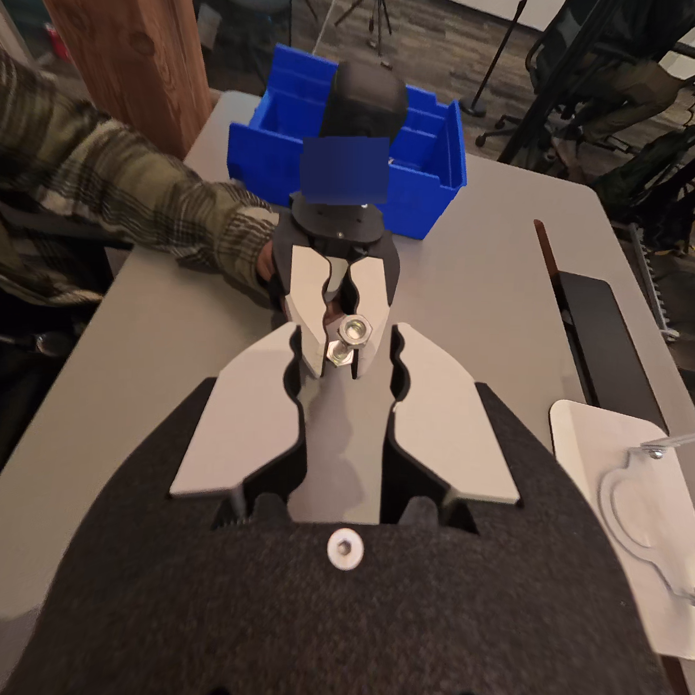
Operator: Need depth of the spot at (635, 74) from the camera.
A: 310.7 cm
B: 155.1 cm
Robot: B
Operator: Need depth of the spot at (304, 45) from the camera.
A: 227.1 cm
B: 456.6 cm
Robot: A
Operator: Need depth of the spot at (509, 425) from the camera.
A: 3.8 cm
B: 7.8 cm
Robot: B
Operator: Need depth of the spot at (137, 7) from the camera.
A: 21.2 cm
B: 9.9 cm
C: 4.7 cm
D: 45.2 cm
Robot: D
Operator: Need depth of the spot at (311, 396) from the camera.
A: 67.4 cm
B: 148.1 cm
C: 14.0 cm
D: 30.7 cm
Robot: D
